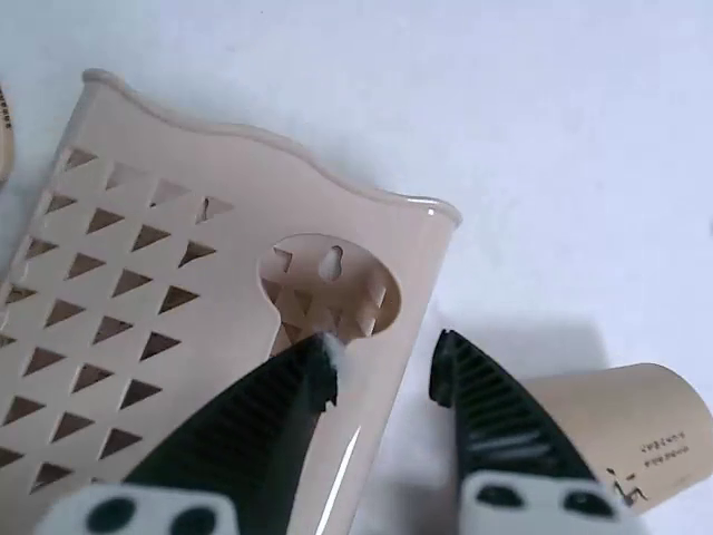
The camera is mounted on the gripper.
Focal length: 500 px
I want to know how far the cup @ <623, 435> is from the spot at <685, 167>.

16.3 centimeters

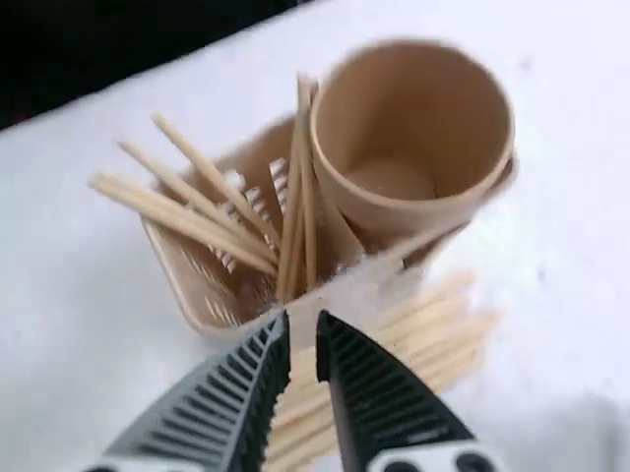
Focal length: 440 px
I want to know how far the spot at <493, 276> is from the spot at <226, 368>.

27.8 centimeters

